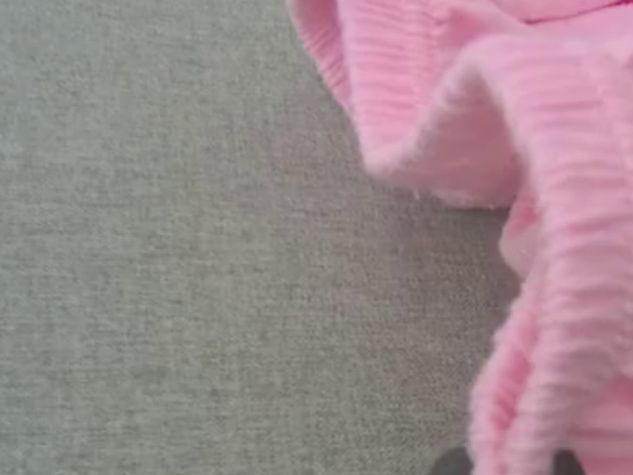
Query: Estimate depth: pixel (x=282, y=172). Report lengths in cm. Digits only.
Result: 20.6
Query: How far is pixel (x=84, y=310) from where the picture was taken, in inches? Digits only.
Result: 6.9
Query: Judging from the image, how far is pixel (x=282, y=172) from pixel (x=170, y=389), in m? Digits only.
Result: 0.065
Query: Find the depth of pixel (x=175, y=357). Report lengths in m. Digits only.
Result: 0.168
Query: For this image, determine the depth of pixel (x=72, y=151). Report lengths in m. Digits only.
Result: 0.206
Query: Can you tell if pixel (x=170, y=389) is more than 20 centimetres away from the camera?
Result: No
